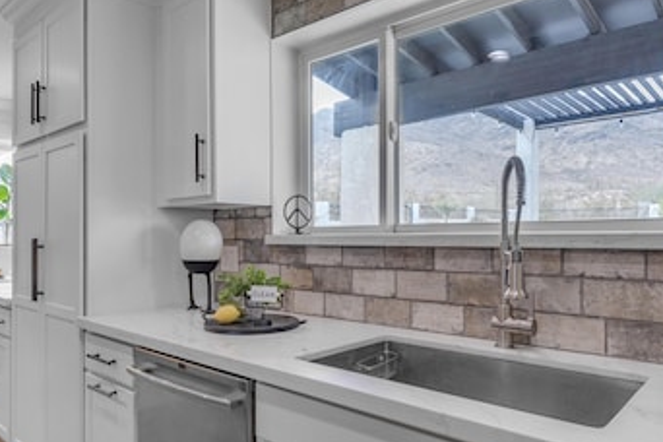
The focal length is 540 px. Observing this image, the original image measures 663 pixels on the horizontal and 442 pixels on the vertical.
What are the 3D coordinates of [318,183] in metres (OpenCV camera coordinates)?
(-0.06, -0.17, 2.50)

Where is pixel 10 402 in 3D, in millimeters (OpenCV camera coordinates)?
(-1701, 969, 2868)

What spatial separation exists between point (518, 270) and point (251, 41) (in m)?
1.54

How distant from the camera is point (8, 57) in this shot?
3.71 metres

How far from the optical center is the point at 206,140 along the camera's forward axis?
2283mm

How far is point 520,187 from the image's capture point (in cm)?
158

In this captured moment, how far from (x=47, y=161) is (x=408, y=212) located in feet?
5.61

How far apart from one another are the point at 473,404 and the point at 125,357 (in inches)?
55.6

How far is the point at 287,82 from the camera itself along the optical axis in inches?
102

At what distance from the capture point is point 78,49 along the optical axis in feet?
7.81

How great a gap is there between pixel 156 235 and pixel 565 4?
1914 mm

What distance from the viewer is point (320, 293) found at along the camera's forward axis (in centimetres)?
233

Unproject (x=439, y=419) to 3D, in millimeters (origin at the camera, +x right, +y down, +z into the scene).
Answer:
(212, 392, 1041)

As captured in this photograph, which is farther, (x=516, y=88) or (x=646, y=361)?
(x=516, y=88)

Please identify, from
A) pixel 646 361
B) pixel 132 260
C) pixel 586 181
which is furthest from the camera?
pixel 132 260

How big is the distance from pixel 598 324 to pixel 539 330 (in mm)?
173

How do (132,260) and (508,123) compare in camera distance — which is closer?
(508,123)

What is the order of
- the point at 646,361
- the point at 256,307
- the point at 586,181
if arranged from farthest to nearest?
the point at 256,307 > the point at 586,181 > the point at 646,361

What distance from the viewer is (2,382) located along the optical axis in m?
2.96

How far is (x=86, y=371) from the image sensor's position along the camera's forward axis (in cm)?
223

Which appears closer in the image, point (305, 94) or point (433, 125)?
point (433, 125)

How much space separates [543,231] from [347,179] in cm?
92

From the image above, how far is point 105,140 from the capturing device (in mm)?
2374
